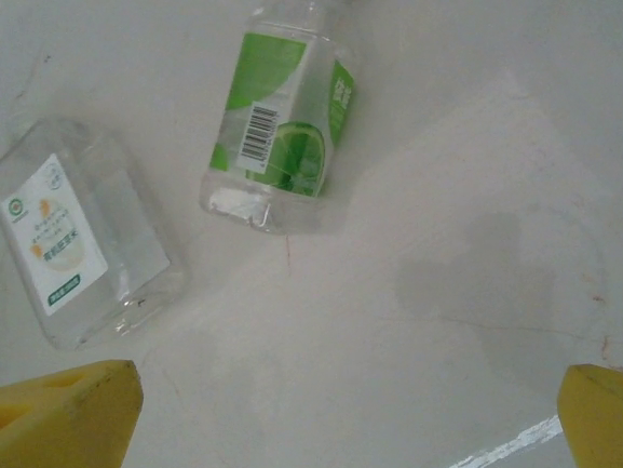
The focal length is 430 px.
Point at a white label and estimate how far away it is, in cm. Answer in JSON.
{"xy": [61, 255], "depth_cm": 26.4}
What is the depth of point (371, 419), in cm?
25.1
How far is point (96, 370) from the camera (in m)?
0.083
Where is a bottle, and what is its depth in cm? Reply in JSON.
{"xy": [288, 104], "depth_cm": 20.8}
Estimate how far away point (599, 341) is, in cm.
21.3
